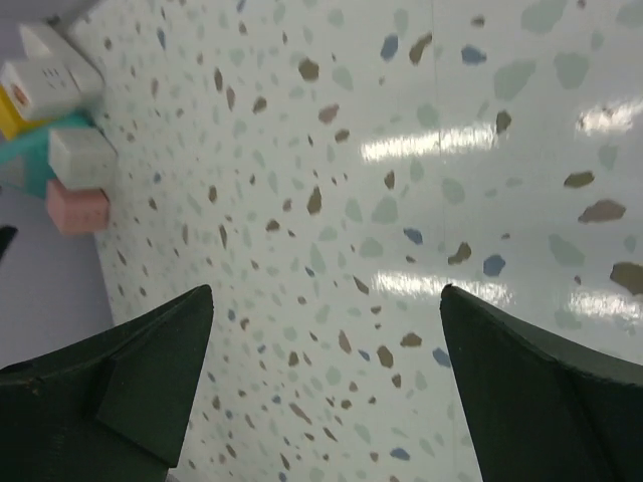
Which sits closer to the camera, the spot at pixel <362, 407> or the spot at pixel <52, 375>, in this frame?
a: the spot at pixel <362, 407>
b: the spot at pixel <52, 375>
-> b
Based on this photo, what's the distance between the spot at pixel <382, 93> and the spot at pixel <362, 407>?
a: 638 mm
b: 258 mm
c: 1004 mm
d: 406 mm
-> b
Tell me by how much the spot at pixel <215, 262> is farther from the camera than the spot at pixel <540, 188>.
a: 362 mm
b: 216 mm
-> b
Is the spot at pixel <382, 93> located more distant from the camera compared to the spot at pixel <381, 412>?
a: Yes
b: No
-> b
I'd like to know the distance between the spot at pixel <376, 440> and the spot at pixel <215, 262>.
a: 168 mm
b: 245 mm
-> b
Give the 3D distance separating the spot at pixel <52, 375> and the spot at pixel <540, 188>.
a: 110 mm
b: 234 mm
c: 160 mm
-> b
